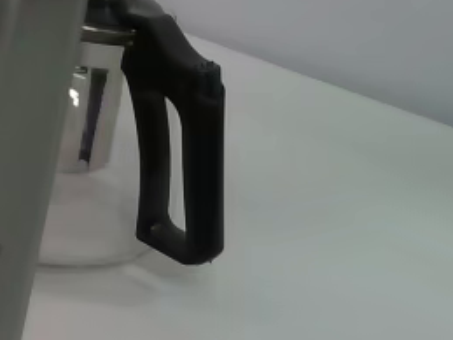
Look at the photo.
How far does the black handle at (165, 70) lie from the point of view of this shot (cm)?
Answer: 45.1
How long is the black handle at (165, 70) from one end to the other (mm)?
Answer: 108
